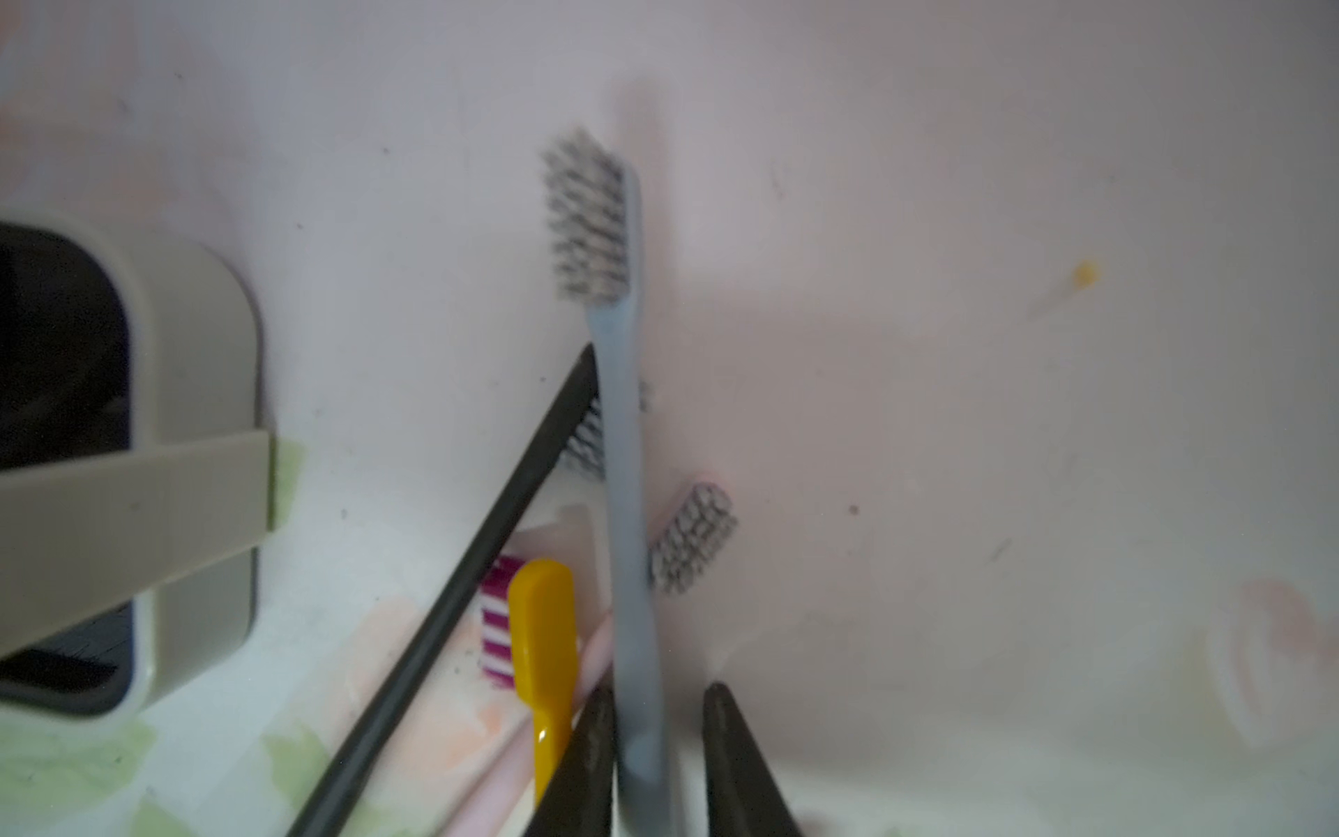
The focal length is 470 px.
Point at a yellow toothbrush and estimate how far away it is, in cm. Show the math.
Pixel: (541, 597)
Edges: (515, 684), (576, 679)
Apparent size = √((576 - 515)² + (684 - 679)²) = 61 px
Physical size ≈ 1.2 cm
Distance = focal length × physical size / apparent size = 470 × 1.2 / 61 = 9.2 cm
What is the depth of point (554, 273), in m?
0.086
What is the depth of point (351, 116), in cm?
8.3
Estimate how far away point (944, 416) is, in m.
0.089
